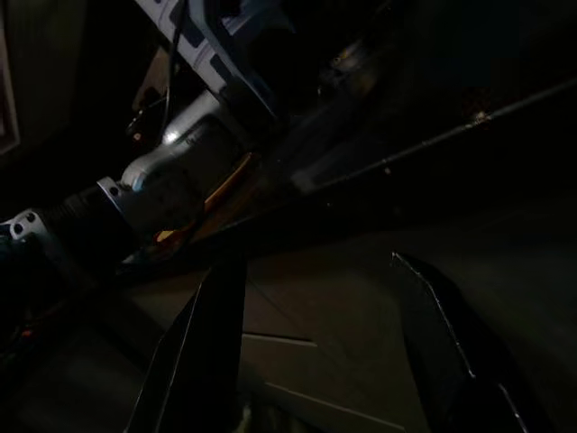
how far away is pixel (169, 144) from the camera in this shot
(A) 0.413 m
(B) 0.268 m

B

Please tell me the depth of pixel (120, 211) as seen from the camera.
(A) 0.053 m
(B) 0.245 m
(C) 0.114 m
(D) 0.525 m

B

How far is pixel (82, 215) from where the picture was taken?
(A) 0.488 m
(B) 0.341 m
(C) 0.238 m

C

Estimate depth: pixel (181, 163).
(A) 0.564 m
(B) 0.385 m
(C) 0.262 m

C

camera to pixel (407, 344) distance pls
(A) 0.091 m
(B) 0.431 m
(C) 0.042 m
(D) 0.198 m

A

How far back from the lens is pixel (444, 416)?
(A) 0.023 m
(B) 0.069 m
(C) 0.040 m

B

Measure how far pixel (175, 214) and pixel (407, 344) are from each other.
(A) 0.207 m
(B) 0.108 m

A

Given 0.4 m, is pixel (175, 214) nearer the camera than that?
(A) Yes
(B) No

A

